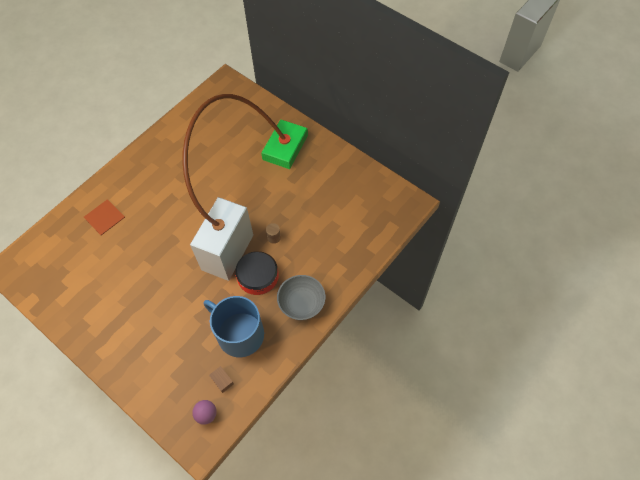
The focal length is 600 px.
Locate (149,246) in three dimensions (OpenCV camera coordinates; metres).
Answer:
(-0.360, 0.014, 1.257)

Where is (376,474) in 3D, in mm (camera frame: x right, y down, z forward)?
(174, 720, 1829)

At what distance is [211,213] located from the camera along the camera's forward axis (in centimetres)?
115.6

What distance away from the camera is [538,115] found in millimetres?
2472

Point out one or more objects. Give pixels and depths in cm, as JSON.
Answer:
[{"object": "can", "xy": [257, 273], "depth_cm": 118.5}, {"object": "cylinder", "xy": [273, 233], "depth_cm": 122.5}]

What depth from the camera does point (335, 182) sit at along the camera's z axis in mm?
1325

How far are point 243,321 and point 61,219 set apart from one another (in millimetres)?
474

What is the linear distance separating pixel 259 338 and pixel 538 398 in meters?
1.199

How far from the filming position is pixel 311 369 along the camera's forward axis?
1.986 m

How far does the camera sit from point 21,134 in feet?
8.091

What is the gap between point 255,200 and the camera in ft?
4.286

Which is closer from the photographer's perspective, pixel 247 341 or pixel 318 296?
pixel 247 341

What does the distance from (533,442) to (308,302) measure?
1.095m

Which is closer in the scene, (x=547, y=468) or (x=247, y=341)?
(x=247, y=341)

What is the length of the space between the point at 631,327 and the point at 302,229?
1.381 meters

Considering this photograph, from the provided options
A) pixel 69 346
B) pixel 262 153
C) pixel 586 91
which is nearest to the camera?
pixel 69 346

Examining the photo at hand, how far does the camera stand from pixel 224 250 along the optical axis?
44.39 inches

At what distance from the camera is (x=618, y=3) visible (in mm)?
2774
